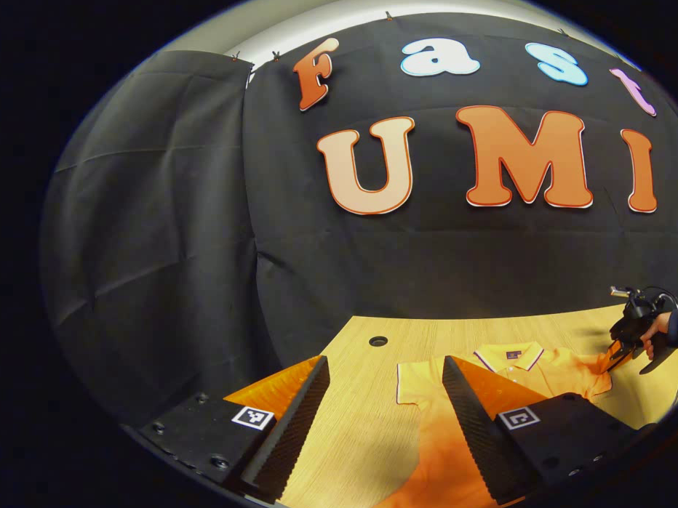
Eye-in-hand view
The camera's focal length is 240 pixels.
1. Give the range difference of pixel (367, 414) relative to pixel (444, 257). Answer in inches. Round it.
-10
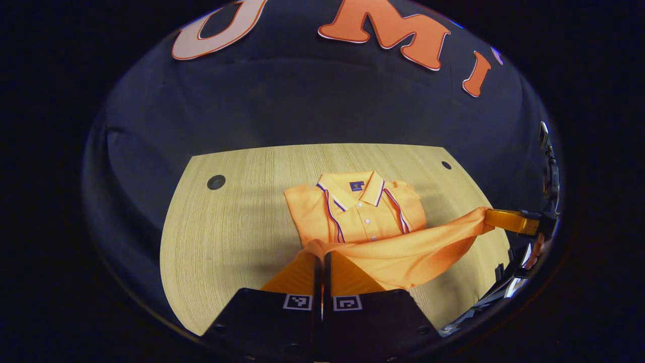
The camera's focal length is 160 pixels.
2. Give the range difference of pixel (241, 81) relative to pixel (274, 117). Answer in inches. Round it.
-5
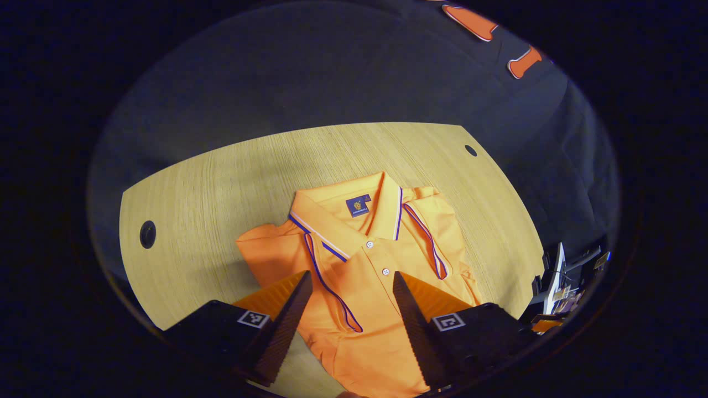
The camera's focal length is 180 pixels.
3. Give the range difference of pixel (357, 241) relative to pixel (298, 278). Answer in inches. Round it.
4
